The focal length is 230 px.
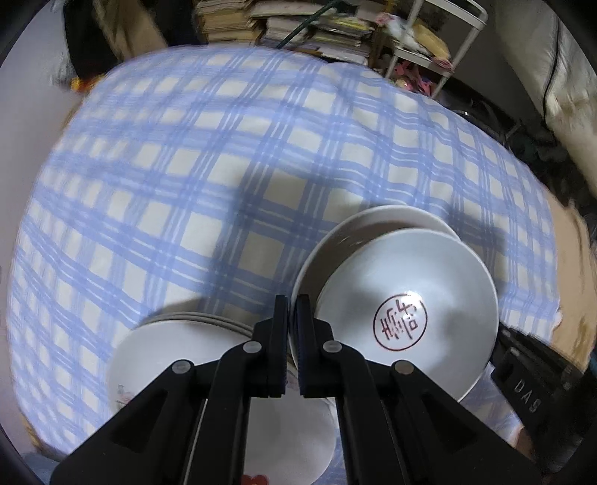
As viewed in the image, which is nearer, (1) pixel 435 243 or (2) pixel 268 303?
(1) pixel 435 243

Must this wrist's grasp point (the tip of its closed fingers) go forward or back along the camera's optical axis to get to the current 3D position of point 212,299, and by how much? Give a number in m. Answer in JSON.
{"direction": "forward", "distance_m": 0.032}

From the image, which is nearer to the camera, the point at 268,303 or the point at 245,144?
the point at 268,303

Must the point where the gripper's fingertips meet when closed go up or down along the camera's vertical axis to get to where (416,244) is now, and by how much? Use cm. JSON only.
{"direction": "up", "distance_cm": 3.4}

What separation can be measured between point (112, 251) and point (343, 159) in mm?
229

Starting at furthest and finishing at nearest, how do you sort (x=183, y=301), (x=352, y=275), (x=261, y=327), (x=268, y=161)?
1. (x=268, y=161)
2. (x=183, y=301)
3. (x=352, y=275)
4. (x=261, y=327)

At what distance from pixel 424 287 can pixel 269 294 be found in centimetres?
11.0

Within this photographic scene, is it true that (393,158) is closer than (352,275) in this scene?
No

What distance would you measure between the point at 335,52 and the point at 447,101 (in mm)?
585

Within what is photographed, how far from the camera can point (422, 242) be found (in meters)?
0.12

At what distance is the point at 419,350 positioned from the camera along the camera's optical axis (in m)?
0.13

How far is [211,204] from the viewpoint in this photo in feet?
0.57

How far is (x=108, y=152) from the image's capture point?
18.7cm

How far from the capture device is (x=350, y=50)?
635 millimetres

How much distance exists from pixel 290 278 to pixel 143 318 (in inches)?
5.15

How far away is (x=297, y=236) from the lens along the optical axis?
0.18 metres

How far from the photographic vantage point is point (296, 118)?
0.20 metres

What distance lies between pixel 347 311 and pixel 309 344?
0.191ft

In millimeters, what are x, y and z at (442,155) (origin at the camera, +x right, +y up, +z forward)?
(163, 97, 203)

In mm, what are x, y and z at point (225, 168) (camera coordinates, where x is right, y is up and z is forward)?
(-59, 63, 182)

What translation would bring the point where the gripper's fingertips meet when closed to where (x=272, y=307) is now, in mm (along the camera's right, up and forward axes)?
(-17, -13, 34)

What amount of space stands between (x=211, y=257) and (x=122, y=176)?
13.9cm

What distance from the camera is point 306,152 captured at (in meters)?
0.19

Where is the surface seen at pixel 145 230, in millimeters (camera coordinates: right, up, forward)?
(-129, 11, 168)

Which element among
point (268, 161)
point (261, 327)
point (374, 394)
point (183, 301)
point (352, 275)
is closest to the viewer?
point (374, 394)

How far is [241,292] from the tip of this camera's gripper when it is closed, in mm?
53

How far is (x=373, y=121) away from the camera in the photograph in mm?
206
